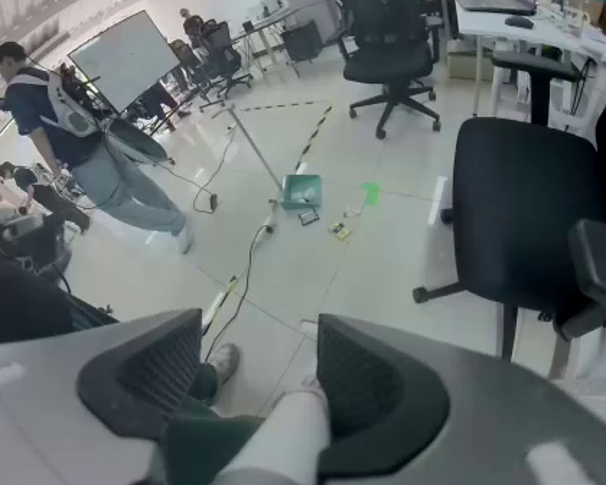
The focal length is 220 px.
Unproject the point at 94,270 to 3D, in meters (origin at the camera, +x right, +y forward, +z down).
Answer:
(-2.191, 1.691, 0.388)

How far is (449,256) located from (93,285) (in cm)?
282.1

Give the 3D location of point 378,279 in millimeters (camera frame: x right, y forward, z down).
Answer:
(330, 955, 162)

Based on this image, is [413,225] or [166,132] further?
[166,132]

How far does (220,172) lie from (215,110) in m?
1.732

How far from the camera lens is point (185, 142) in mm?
2453

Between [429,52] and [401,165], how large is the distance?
0.671m

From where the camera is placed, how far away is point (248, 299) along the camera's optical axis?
1082 millimetres

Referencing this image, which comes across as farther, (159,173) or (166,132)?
(166,132)

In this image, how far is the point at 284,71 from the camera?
2.589 metres

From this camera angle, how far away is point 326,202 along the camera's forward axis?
1234 mm

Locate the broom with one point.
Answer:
(286, 438)

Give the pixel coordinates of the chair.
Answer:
(531, 207)

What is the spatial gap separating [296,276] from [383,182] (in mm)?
694

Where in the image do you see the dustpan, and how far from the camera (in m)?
[300,188], 1.313 m

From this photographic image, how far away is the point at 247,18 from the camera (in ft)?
7.304

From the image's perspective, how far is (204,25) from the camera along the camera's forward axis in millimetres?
1937

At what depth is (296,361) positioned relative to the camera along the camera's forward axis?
882mm

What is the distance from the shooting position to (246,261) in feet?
3.931

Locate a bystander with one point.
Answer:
(69, 158)

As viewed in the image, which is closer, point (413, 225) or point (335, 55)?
point (413, 225)
